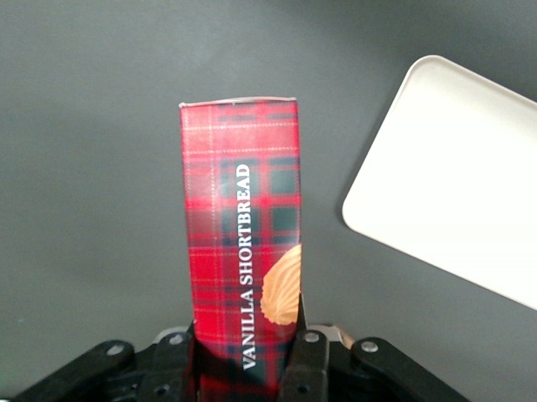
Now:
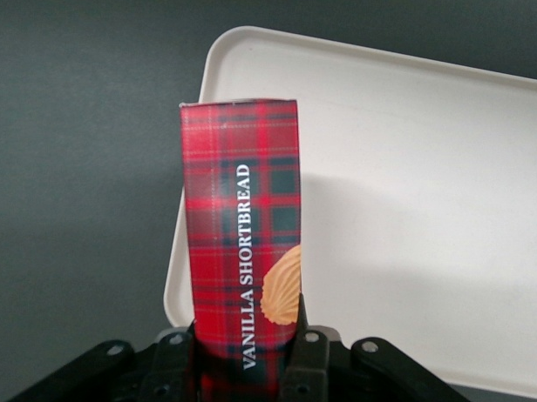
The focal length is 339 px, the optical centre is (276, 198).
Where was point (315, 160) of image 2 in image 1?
[446, 147]
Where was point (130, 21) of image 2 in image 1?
[363, 32]
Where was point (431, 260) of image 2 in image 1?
[491, 220]
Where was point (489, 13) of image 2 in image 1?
out of view
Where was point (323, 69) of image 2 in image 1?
[470, 93]
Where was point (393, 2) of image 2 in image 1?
[527, 60]
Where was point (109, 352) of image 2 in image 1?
on the gripper
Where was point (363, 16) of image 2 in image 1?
[505, 66]
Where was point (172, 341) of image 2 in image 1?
on the gripper
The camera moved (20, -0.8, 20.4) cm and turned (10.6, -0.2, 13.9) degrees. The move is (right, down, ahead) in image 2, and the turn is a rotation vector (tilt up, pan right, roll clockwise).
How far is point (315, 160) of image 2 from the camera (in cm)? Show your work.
In image 1: (446, 147)
Lens distortion: small
Corrected for the turn = (446, 147) rotated by (-10.6, 0.2, -13.9) degrees = (434, 171)
Disparity in x = 434 − 315 = 119 px
Pixels from centre = 434 − 276 = 158 px
Depth = (focal length × move right − pixels from centre × move ahead) ÷ disparity = (339 × 20 − 158 × 20.4) ÷ 119 = (6780 − 3223.2) ÷ 119 = 3556.8 ÷ 119 = 29.9 cm
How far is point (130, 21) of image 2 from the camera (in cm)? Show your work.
In image 1: (363, 32)
Lens distortion: small
Corrected for the turn = (363, 32) rotated by (-10.6, 0.2, -13.9) degrees = (326, 89)
Disparity in x = 326 − 130 = 196 px
Pixels from centre = 326 − 276 = 50 px
Depth = (focal length × move right − pixels from centre × move ahead) ÷ disparity = (339 × 20 − 50 × 20.4) ÷ 196 = (6780 − 1020) ÷ 196 = 5760 ÷ 196 = 29.4 cm
